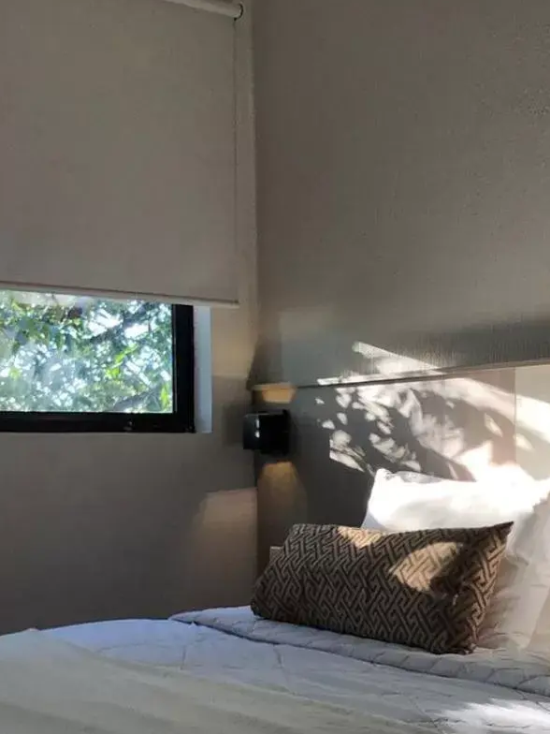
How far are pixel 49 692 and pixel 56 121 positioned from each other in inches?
83.9

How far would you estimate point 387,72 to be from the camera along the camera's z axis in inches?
143

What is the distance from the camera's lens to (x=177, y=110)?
4061 millimetres

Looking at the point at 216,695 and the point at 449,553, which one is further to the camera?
the point at 449,553

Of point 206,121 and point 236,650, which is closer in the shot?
point 236,650

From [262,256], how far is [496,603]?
191 centimetres

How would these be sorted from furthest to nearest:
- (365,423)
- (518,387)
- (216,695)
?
(365,423)
(518,387)
(216,695)

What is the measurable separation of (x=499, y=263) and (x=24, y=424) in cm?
158

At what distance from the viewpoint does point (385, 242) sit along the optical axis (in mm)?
3625

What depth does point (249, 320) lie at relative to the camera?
4188 millimetres

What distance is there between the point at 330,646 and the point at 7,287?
5.49 feet

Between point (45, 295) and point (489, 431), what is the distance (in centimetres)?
153

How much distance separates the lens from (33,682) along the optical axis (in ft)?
7.47

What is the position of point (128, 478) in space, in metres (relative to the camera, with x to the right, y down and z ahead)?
(-0.48, 0.37, 3.89)

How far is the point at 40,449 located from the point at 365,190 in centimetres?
130

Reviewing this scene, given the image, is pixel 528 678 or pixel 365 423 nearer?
pixel 528 678

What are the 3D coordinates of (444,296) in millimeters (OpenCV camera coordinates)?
(489, -201, 3399)

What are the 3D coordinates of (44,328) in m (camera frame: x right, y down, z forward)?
(-0.74, -0.12, 3.88)

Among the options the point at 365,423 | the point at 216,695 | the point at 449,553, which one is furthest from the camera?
the point at 365,423

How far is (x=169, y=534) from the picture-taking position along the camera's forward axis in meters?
3.96

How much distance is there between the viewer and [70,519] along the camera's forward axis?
12.3 ft

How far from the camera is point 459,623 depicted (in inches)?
97.1

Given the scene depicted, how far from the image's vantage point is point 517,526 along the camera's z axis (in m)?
2.68
